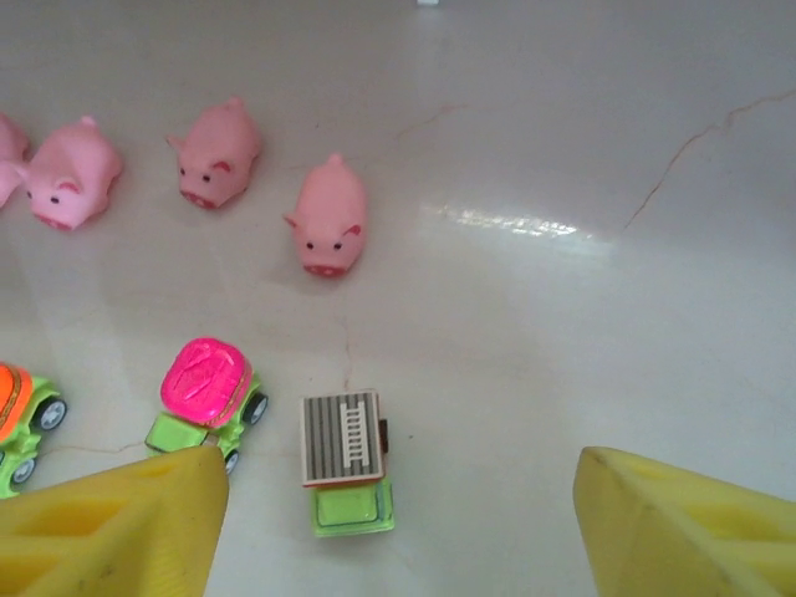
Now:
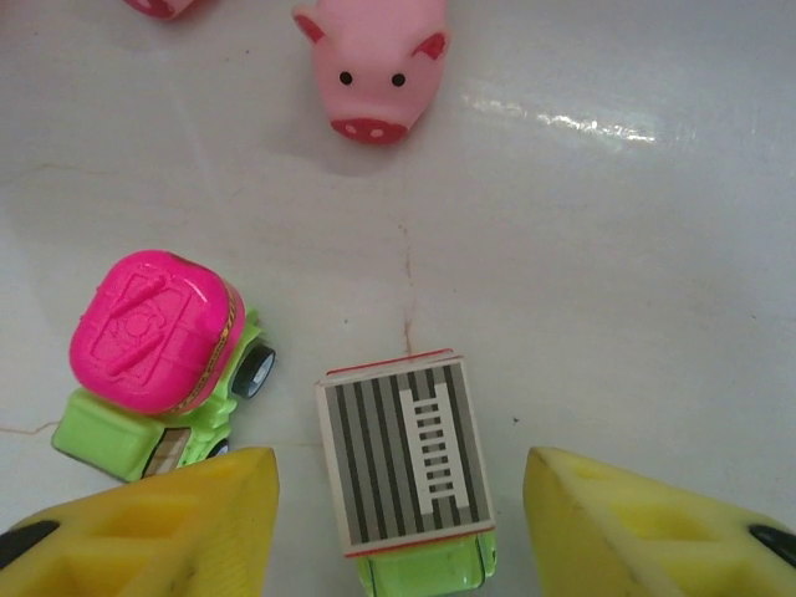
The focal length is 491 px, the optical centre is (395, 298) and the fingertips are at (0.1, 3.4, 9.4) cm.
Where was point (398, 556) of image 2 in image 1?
[331, 491]
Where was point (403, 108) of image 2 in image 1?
[342, 260]
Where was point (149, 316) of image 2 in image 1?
[204, 370]
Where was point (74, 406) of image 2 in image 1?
[161, 419]
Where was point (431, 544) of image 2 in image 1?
[348, 485]
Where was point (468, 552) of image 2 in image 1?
[369, 496]
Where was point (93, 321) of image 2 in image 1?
[175, 373]
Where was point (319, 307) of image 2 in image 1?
[294, 371]
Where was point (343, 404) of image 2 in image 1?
[311, 408]
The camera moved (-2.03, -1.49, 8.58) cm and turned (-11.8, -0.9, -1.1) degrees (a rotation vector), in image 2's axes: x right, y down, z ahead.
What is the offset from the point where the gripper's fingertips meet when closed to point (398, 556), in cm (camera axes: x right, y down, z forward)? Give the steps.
Match in image 1: (331, 491)
Lens distortion: small
Corrected for the turn = (331, 491) rotated by (11.8, 0.9, 1.1) degrees = (340, 380)
Parallax in y = 380 - 556 = -176 px
Pixels from centre = 380 - 298 = 82 px
Depth = (focal length * move down - pixels from centre * move ahead) / parallax = (491 * (-1.49) - 82 * 8.58) / (-176) = (-731.59 - 703.56) / (-176) = -1435.15 / (-176) = 8.2 cm
Right of the camera = (x - centre x) * depth / focal length = (398 - 395) * 8.2 / 491 = 0.1 cm
Down from the camera = (y - centre y) * depth / focal length = (556 - 298) * 8.2 / 491 = 4.3 cm
From the fingertips = (right, down, depth) - fingertips = (0.1, 4.3, 8.2) - (0.1, 3.4, 9.4) = (0.0, 0.9, -1.2) cm
Between the fingers? yes
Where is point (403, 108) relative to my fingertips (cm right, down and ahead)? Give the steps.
Match in image 1: (342, 260)
Lens distortion: small
Corrected for the turn = (342, 260) rotated by (11.8, 0.9, 1.1) degrees = (350, 154)
Parallax in x = 350 - 403 = -53 px
Pixels from centre = 350 - 395 = -45 px
Depth = (focal length * move right - pixels from centre * move ahead) / parallax = (491 * (-2.03) - (-45) * 8.58) / (-53) = (-996.73 - (-386.1)) / (-53) = -610.63 / (-53) = 11.5 cm
Right of the camera = (x - centre x) * depth / focal length = (403 - 395) * 11.5 / 491 = 0.2 cm
Down from the camera = (y - centre y) * depth / focal length = (108 - 298) * 11.5 / 491 = -4.5 cm
From the fingertips = (right, down, depth) - fingertips = (0.2, -4.5, 11.5) - (0.1, 3.4, 9.4) = (0.1, -7.9, 2.1) cm
Between the fingers? no
